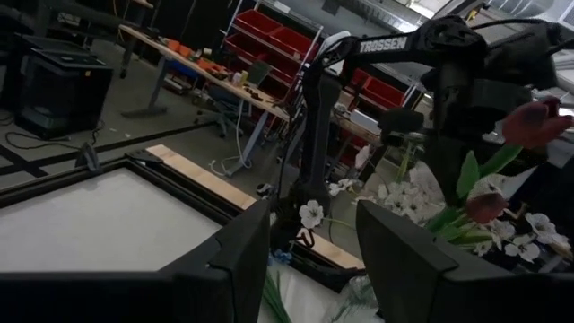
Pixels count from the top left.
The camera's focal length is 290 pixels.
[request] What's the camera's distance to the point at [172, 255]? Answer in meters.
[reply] Roughly 0.470 meters from the viewpoint.
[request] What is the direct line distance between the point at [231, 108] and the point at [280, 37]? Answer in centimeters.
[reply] They're about 100.6 centimeters apart.
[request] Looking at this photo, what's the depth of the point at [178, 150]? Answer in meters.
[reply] Roughly 2.779 meters.
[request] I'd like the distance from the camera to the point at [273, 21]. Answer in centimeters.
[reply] Estimated at 335.8 centimeters.
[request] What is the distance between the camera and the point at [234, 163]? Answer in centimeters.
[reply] I'd estimate 311.2 centimeters.
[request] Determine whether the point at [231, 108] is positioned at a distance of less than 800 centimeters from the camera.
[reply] yep
